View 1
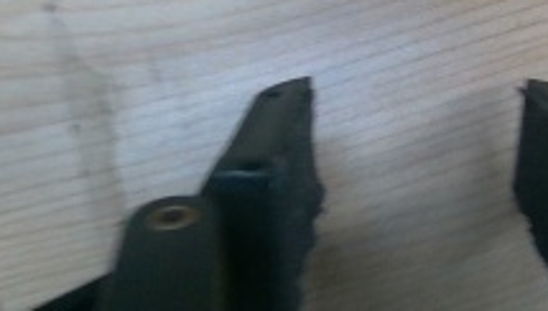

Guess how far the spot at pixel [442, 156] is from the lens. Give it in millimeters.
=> The spot at pixel [442, 156] sits about 109 mm away.
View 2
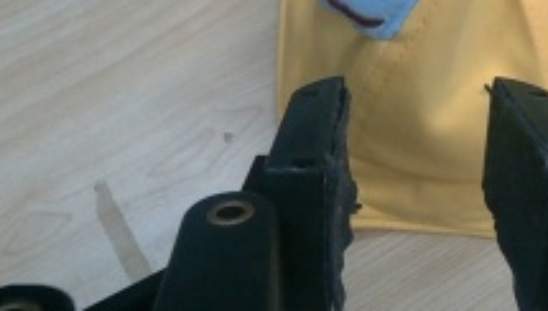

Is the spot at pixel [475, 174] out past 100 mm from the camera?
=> yes
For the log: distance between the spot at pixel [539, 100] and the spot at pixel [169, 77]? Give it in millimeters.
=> Best guess: 225 mm.
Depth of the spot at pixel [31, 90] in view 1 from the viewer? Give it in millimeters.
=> Maybe 130 mm.
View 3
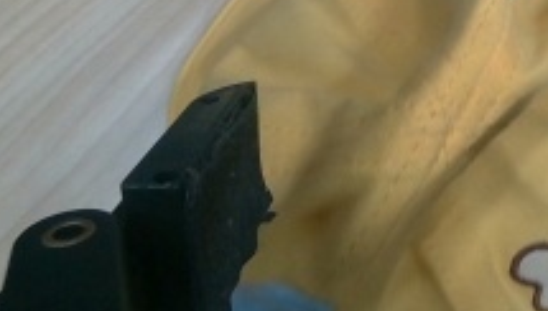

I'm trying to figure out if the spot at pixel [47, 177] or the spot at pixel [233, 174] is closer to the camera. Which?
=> The spot at pixel [233, 174] sits closer.
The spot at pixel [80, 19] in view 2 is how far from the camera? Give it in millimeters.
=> 310 mm from the camera.
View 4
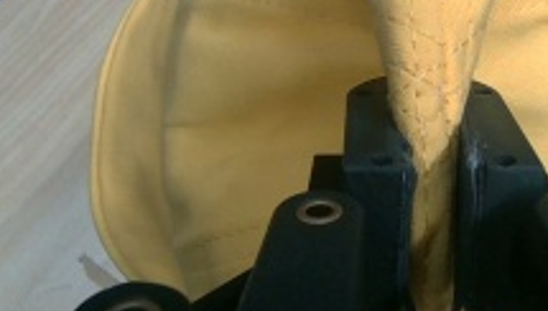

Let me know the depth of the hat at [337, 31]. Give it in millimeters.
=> It's about 145 mm away.
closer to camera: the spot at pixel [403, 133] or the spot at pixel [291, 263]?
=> Looks like the spot at pixel [291, 263].
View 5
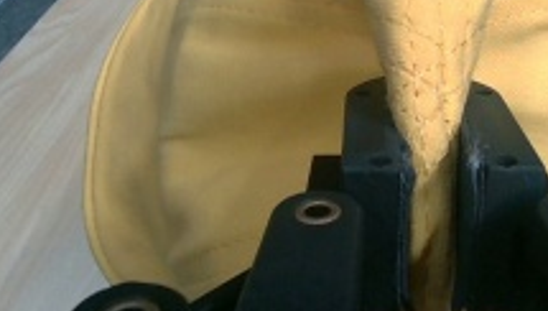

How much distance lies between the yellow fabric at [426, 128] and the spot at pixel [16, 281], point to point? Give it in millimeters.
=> Straight line: 423 mm.
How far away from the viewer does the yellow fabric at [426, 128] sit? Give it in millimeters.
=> Its depth is about 88 mm.
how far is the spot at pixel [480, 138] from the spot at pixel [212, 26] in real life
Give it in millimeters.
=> The distance is about 99 mm.
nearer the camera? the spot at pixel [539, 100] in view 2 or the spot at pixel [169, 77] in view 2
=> It looks like the spot at pixel [539, 100] in view 2 is nearer.
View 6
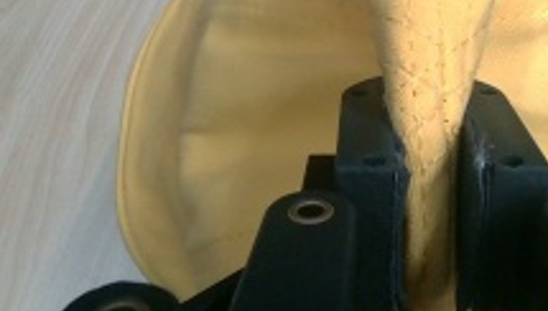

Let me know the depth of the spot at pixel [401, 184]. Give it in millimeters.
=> I'd estimate 81 mm.
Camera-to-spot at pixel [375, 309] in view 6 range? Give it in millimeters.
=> About 83 mm.
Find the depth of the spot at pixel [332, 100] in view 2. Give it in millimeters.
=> It's 98 mm away.
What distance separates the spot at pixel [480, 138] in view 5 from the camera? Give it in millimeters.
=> About 84 mm from the camera.
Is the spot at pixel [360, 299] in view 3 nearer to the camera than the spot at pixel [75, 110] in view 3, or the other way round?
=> I'd say the spot at pixel [360, 299] in view 3.
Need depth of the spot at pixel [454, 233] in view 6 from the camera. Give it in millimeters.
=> 89 mm or so.
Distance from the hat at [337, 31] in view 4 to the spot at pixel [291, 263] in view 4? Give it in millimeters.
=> roughly 92 mm
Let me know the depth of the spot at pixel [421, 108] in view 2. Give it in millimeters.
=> Maybe 181 mm.
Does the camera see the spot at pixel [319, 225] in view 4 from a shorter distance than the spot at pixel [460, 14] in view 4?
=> yes
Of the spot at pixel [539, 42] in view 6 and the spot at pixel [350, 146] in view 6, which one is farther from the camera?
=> The spot at pixel [539, 42] in view 6 sits farther back.
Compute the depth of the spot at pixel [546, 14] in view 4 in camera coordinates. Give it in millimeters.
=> 130 mm.
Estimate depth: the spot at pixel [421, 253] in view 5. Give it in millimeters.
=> Around 89 mm.
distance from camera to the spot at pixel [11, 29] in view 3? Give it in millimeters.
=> Close to 271 mm.
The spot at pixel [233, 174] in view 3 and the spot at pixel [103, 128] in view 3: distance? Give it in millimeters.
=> I get 185 mm.
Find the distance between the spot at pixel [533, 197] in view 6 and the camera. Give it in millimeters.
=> Roughly 75 mm.
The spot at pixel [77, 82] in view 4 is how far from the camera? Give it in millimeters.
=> Maybe 431 mm.
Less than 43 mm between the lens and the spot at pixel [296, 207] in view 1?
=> no
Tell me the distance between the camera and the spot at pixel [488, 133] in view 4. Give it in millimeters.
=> Roughly 85 mm from the viewpoint.
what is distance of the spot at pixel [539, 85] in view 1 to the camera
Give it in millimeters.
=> About 84 mm.
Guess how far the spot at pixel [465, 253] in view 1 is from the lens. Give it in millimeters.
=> Roughly 104 mm.
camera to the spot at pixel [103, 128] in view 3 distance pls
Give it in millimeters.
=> Close to 259 mm.
